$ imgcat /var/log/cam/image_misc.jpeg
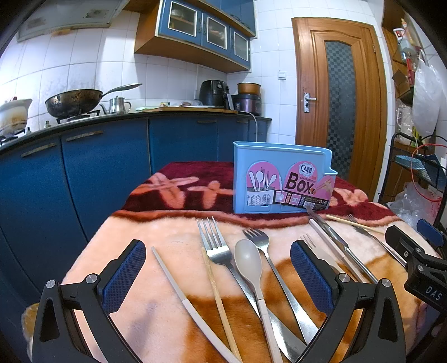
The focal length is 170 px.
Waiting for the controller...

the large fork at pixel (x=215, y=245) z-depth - 19.3cm.
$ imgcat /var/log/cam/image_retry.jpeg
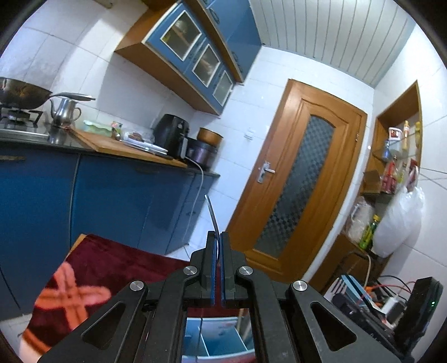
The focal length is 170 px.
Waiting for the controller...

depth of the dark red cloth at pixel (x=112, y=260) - 32.6cm.
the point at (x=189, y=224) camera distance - 151.7cm.
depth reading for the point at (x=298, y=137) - 128.4cm.
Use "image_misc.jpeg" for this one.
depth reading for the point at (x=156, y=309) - 11.6cm.
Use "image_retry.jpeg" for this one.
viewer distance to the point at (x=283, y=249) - 137.9cm.
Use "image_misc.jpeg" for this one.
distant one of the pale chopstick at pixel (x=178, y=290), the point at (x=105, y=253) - The point at (x=105, y=253).
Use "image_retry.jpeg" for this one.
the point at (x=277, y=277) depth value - 138.1cm.
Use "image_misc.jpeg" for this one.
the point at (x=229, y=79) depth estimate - 162.5cm.
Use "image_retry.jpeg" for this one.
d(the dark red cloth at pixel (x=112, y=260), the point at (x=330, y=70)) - 217.6cm.
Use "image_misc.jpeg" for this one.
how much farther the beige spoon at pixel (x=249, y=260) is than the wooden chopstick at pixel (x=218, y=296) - 3.6cm.
